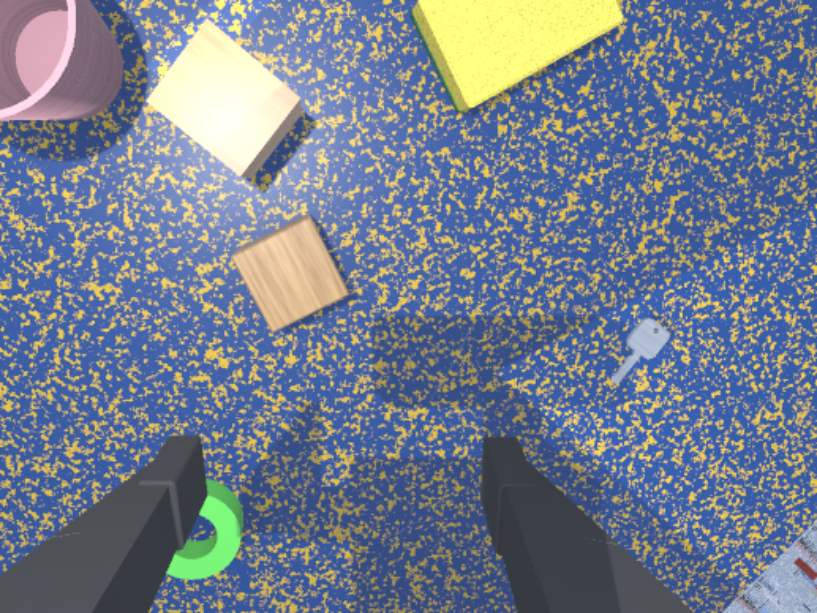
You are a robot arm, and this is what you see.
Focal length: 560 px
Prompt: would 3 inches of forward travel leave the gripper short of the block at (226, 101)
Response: yes

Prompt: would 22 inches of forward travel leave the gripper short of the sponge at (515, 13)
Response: no

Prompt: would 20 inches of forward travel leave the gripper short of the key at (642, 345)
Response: no

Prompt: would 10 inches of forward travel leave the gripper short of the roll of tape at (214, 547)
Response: no

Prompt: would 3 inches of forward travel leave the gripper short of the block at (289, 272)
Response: yes

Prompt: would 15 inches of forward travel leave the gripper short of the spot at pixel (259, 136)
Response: no

